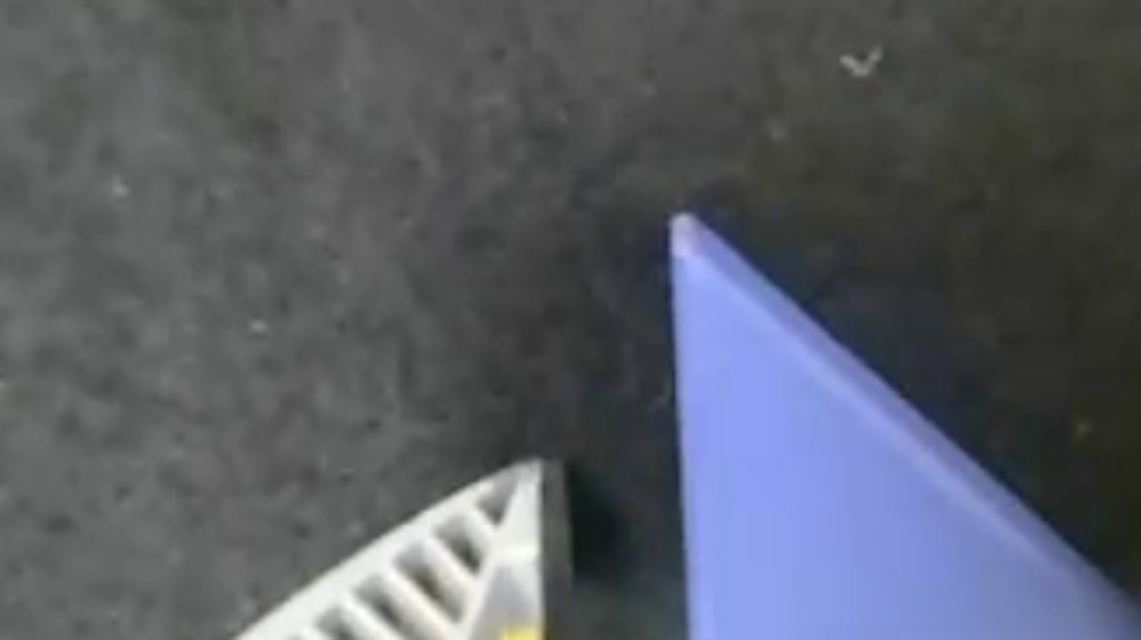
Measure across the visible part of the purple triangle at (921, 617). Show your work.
Actual span ≈ 3.3 cm
Edges: (689, 628), (1134, 608)
Apparent span = √((1134 − 689)² + (628 − 608)²) = 445 px
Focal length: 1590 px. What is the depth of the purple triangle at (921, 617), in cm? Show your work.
Distance from the camera = focal length × actual span ÷ apparent span = 1590 × 3.3 ÷ 445 = 11.8 cm
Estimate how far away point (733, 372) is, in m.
0.111
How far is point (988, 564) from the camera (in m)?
0.114
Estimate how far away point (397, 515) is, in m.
0.118
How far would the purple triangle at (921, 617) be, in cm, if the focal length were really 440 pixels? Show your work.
Distance from the camera = focal length × actual span ÷ apparent span = 440 × 3.3 ÷ 445 = 3.3 cm
